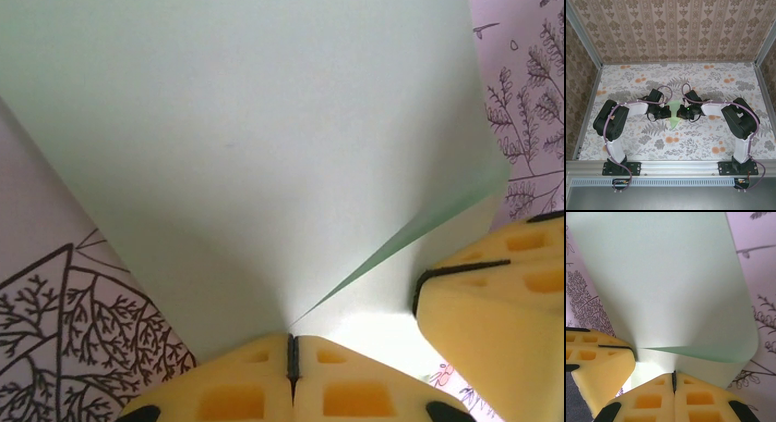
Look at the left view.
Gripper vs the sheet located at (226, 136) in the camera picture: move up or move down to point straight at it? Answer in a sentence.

Move the hand up.

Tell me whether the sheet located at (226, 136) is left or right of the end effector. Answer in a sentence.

The answer is left.

